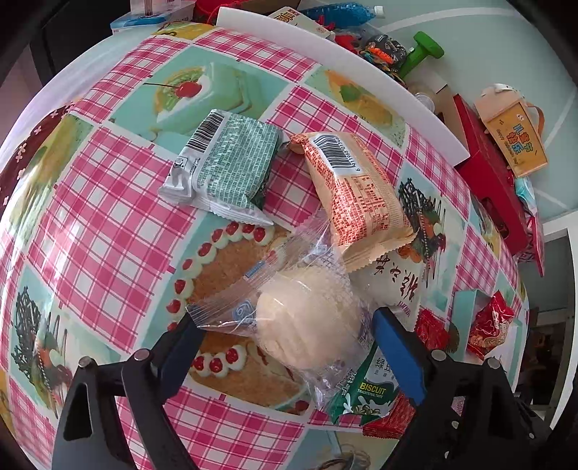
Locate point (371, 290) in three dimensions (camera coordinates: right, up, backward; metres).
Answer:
(0.056, -0.028, -0.140)

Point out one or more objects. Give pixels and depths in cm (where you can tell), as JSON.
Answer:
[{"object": "orange packet", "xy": [357, 199], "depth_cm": 11.4}, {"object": "green packet", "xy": [227, 169], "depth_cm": 11.0}, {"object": "white packet", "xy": [397, 285], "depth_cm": 14.3}, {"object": "clear wrapper", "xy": [307, 318]}]

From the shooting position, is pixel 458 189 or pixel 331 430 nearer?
pixel 331 430

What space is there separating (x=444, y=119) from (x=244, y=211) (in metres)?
0.447

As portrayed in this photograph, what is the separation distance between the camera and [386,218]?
114mm

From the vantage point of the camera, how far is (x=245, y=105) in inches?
5.78

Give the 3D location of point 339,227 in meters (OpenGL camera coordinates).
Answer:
(0.028, 0.012, -0.119)

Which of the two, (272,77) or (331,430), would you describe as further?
(272,77)

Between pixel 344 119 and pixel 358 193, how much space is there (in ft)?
0.336

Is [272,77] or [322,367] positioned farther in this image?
[272,77]

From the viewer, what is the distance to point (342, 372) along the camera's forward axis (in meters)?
0.101

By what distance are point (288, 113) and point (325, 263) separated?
12.6 centimetres

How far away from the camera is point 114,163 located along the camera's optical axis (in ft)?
0.369

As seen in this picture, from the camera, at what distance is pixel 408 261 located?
0.490 ft

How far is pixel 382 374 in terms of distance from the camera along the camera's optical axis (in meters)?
0.119

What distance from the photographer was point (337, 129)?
0.166 metres

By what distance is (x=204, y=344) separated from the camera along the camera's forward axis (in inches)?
4.46

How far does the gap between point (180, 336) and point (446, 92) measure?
0.624 metres
